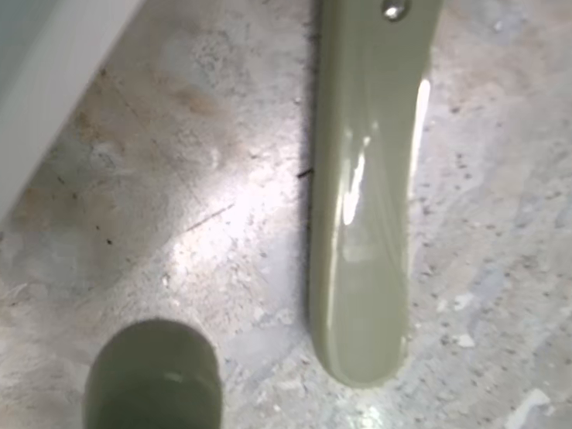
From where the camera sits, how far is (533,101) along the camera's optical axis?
13.5 cm

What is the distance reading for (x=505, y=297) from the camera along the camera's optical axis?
15.9cm

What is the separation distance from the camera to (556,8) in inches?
4.96

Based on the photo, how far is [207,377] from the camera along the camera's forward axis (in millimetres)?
82

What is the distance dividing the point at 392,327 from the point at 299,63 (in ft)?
0.210

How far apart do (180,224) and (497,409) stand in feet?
0.360

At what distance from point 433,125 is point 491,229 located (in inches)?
1.26

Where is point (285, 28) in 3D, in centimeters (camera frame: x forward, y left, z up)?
(11.2, 0.1, 3.7)

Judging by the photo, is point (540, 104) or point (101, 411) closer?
point (101, 411)

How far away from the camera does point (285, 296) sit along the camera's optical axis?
143 millimetres

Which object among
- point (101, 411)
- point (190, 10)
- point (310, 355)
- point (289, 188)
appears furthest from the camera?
point (310, 355)

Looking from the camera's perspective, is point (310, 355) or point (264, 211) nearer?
point (264, 211)

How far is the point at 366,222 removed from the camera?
0.405 ft

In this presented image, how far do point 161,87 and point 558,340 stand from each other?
0.128 meters

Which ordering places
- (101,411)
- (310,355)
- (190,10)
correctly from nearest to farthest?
1. (101,411)
2. (190,10)
3. (310,355)

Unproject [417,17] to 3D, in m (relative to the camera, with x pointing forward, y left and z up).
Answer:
(0.111, -0.024, 0.036)

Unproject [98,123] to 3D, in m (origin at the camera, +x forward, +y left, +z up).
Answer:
(0.110, 0.042, 0.019)

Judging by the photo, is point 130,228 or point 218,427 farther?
point 130,228

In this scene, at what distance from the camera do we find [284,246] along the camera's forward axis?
136 mm

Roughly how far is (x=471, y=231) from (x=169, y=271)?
2.97 inches

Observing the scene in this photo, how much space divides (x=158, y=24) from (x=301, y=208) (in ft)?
0.177

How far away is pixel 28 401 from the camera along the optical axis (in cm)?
13.8

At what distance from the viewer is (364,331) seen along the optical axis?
0.451 feet
